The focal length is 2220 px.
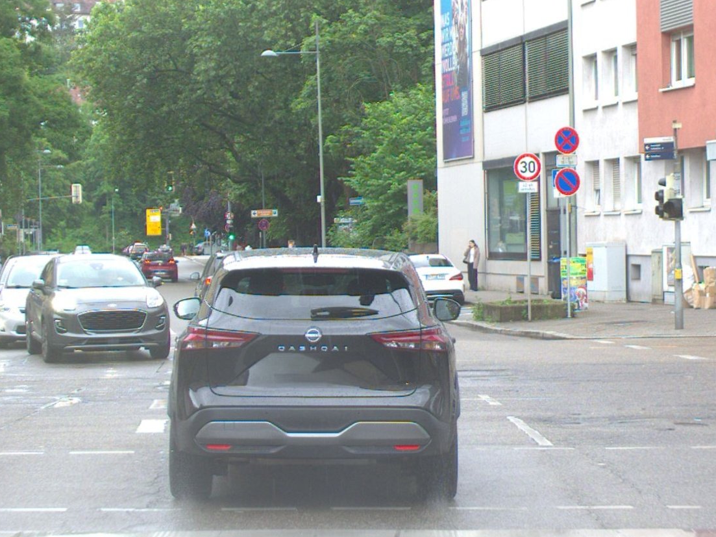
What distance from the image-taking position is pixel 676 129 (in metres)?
51.7

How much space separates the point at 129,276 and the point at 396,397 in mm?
20822

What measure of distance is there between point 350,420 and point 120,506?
1.86 metres

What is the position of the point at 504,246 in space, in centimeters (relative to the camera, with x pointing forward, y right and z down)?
(6977, 461, -68)

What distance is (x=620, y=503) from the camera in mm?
14325

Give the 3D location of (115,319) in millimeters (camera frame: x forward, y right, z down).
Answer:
(31381, -3409, 709)

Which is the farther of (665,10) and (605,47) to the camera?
(605,47)

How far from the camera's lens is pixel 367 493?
13024 mm

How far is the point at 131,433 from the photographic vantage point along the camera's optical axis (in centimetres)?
1951

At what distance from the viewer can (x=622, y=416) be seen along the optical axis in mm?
20999

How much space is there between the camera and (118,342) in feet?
104

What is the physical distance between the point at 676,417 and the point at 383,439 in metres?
8.43

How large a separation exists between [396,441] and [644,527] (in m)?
1.55

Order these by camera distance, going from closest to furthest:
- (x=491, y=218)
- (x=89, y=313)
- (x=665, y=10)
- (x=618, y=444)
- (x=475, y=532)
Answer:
1. (x=475, y=532)
2. (x=618, y=444)
3. (x=89, y=313)
4. (x=665, y=10)
5. (x=491, y=218)

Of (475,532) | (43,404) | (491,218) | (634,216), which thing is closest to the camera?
(475,532)

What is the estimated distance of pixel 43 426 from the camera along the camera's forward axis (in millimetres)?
20438

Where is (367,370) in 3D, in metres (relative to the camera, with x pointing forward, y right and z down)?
(12.94, 0.06, 0.59)

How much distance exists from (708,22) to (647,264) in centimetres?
785

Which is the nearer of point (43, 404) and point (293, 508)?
point (293, 508)

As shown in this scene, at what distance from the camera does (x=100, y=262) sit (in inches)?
1319

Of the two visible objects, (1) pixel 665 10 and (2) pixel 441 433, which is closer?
(2) pixel 441 433

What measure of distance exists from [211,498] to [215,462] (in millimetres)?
406

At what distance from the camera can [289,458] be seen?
13.0m
